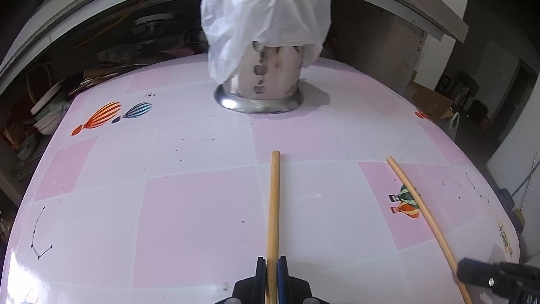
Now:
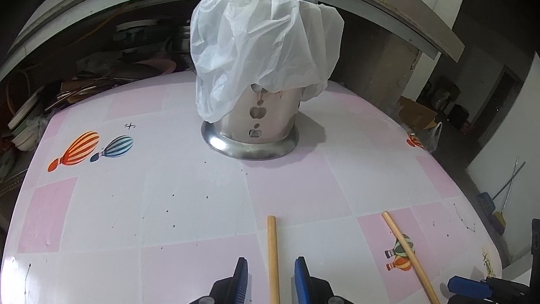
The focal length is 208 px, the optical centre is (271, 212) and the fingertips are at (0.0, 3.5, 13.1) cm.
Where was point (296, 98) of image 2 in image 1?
[296, 61]
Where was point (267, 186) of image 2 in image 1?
[270, 133]
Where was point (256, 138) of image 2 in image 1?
[261, 94]
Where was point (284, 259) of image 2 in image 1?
[285, 190]
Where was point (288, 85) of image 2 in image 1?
[283, 42]
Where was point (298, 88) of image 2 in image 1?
[293, 47]
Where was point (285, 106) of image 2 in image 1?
[286, 68]
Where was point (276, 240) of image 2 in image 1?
[279, 170]
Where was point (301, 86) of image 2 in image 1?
[295, 44]
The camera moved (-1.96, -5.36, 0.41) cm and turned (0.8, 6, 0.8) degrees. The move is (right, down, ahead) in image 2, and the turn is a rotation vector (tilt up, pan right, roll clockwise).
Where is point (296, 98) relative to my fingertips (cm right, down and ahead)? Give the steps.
Same point in image 1: (296, 61)
Lens distortion: too large to triangulate
Estimated depth: about 18.6 cm
Right of the camera: about 2.5 cm
Down from the camera: about -11.4 cm
Offset = (right, down, depth) - fingertips = (2.5, -11.4, 18.6) - (0.0, 3.5, 13.1) = (2.5, -14.9, 5.5) cm
Is that point where the fingertips would close? no
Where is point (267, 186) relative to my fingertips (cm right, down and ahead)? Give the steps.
Same point in image 1: (270, 133)
Lens distortion: too large to triangulate
Estimated depth: about 19.8 cm
Right of the camera = (x - centre x) * depth / focal length = (267 - 271) * 19.8 / 208 = -0.4 cm
Down from the camera = (y - centre y) * depth / focal length = (186 - 212) * 19.8 / 208 = -2.5 cm
Offset = (right, down, depth) - fingertips = (-0.4, -2.5, 19.8) - (0.0, 3.5, 13.1) = (-0.4, -6.0, 6.7) cm
Is that point where the fingertips would close? no
